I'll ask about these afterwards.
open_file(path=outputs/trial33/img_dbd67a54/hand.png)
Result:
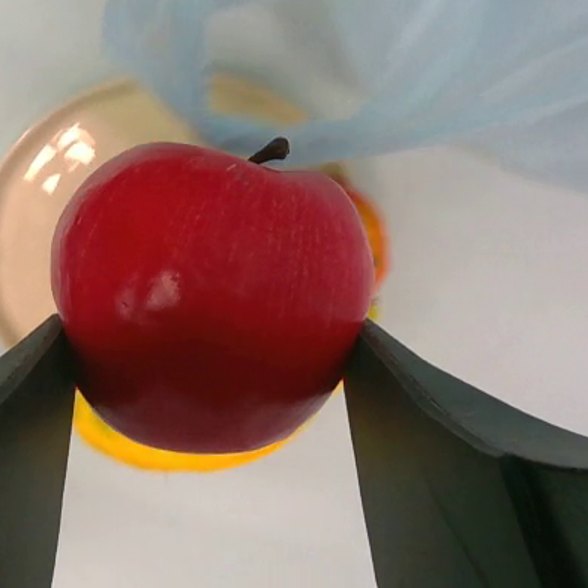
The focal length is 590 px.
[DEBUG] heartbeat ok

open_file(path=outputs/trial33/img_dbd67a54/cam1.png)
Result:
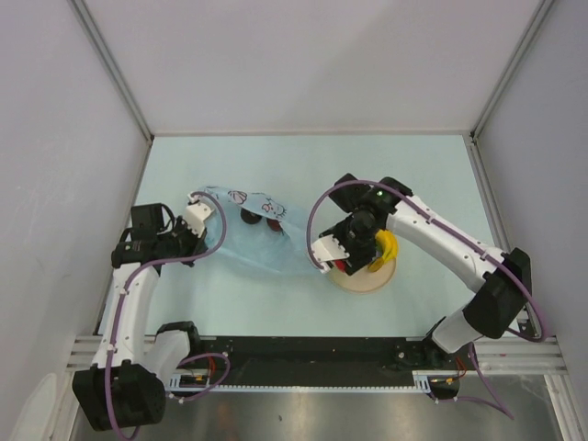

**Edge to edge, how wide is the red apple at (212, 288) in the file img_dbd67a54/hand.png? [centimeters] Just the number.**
6.8

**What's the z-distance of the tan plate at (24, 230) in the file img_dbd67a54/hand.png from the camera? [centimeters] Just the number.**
30.4

